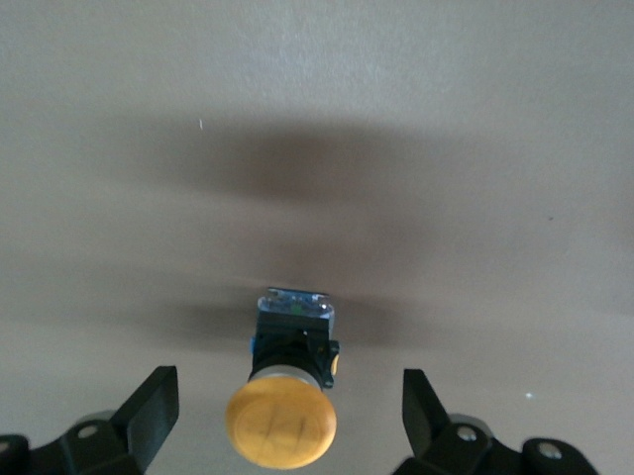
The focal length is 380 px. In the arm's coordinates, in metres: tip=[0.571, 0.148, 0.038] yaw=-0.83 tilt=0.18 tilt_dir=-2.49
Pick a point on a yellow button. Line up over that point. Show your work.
Yellow button: at (282, 424)
Spot straight below the gripper: (294, 378)
Error right in the picture ≈ -0.001 m
Error up in the picture ≈ 0.008 m, after correcting for the viewing angle (in raw pixels, the point is below the landing spot)
Picture right, in the arm's axes = (cos(yaw), sin(yaw)) = (cos(-0.83), sin(-0.83)) = (0.675, -0.738)
Picture up, in the arm's axes = (-sin(yaw), cos(yaw)) = (0.738, 0.675)
Move = error right * picture right + error up * picture up = -0.001 * (0.675, -0.738) + 0.008 * (0.738, 0.675) = (0.005, 0.006) m
Target = tip + move = (0.571, 0.148) + (0.005, 0.006) = (0.576, 0.154) m
Length of the move = sqrt(0.005^2 + 0.006^2) = 0.008 m
Lined up before the move (within 0.02 m)? 0.008 < 0.02, so yes
